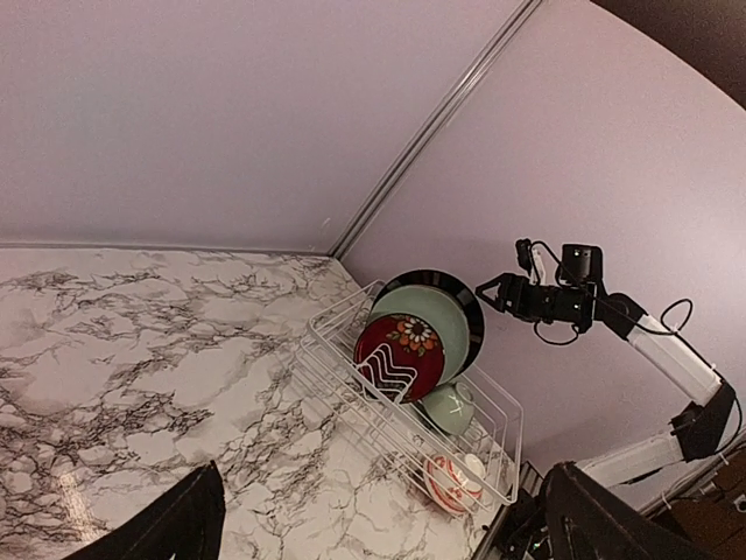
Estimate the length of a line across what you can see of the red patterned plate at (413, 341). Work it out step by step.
Real span ≈ 16.0 cm
Edge pixels: (370, 323), (434, 387)
Apparent span = √((434 - 370)² + (387 - 323)²) = 91 px
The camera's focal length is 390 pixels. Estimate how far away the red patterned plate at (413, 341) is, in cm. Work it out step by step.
Depth = focal length × real span / apparent span = 390 × 16.0 / 91 = 68.6 cm
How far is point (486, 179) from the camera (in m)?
0.865
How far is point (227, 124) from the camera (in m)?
0.560
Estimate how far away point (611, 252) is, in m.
0.726
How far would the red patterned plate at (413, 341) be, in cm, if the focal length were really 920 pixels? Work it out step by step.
Depth = focal length × real span / apparent span = 920 × 16.0 / 91 = 161.8 cm
